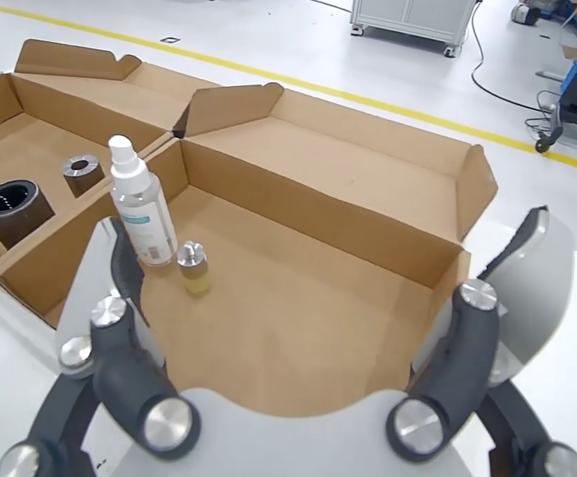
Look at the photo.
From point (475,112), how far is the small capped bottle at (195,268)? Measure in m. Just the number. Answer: 2.1
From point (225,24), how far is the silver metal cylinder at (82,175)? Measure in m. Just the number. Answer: 3.0
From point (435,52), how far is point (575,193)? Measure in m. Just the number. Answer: 1.8
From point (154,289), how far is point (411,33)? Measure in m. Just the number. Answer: 3.2
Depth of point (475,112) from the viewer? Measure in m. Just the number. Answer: 1.9
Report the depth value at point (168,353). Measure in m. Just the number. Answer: 0.3
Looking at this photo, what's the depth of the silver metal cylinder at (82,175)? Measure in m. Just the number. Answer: 0.4
